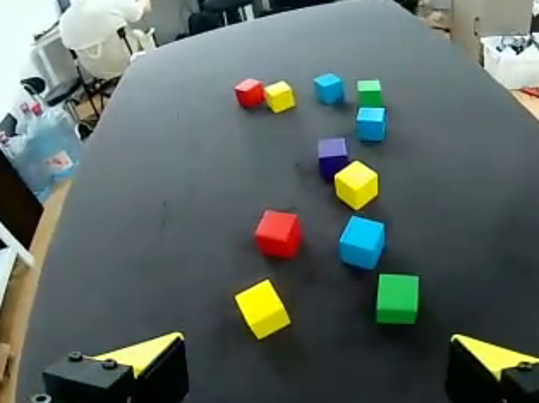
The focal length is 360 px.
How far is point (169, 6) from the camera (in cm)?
247.2
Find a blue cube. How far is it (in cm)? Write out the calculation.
Position in the image: (364, 235)
Edges: (355, 266), (368, 220)
Span in pixels = √((368 − 355)² + (266 − 220)²) = 48 px
Physical span ≈ 4.1 cm
Distance from the camera = focal length × physical span ÷ span in pixels = 360 × 4.1 ÷ 48 = 30.7 cm
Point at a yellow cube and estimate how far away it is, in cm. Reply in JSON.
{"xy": [266, 316], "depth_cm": 26.2}
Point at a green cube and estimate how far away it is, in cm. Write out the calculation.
Position in the image: (399, 290)
Edges: (397, 275), (397, 323)
Span in pixels = 323 − 275 = 48 px
Physical span ≈ 3.7 cm
Distance from the camera = focal length × physical span ÷ span in pixels = 360 × 3.7 ÷ 48 = 27.8 cm
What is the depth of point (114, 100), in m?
0.647
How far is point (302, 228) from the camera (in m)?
0.351
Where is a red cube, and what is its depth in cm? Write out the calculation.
Position in the image: (277, 230)
Edges: (256, 231), (300, 237)
Span in pixels = √((300 − 256)² + (237 − 231)²) = 44 px
Physical span ≈ 4.0 cm
Distance from the camera = focal length × physical span ÷ span in pixels = 360 × 4.0 ÷ 44 = 32.7 cm
